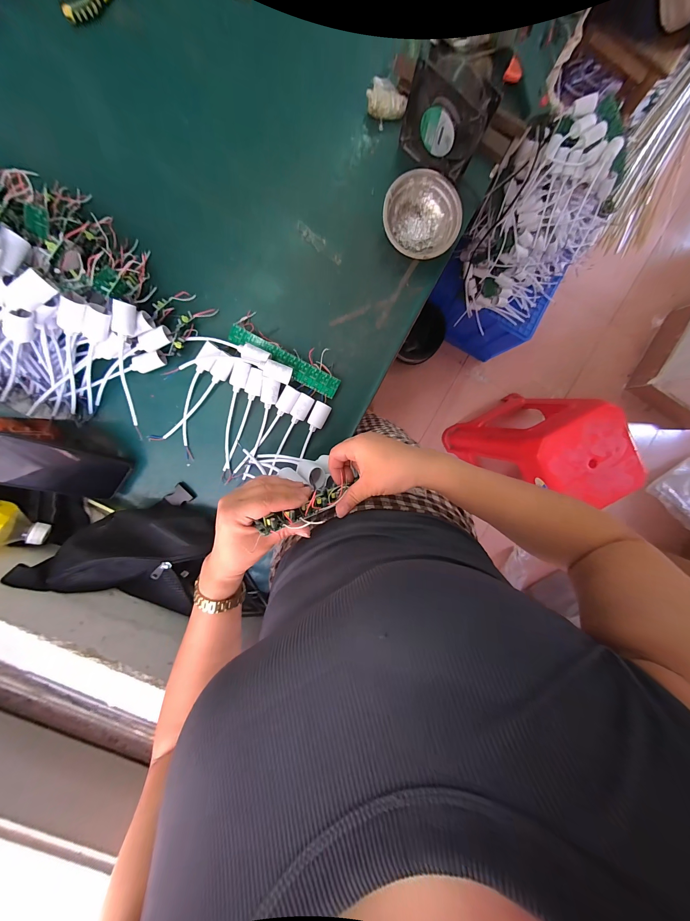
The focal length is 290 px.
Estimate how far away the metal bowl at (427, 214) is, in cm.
49.0
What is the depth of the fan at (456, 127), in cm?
44.3
